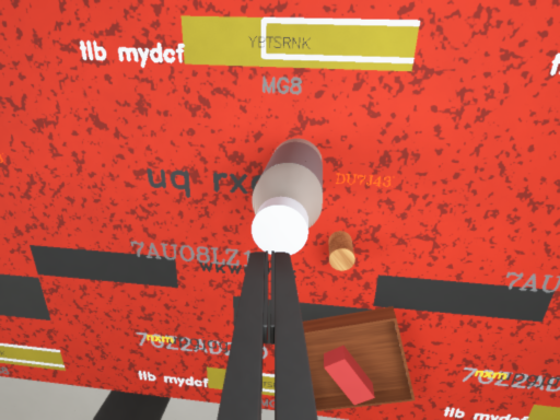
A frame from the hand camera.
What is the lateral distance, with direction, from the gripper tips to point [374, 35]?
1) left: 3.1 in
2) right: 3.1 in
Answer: 2)
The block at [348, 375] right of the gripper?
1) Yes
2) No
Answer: 1)
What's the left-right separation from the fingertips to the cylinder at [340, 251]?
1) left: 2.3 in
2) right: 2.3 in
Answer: 2)
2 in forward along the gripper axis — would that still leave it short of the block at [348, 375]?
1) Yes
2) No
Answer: 1)
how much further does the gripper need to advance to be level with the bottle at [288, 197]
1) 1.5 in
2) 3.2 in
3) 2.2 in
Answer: 3)
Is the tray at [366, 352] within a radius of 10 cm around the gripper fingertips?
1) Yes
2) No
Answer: 2)
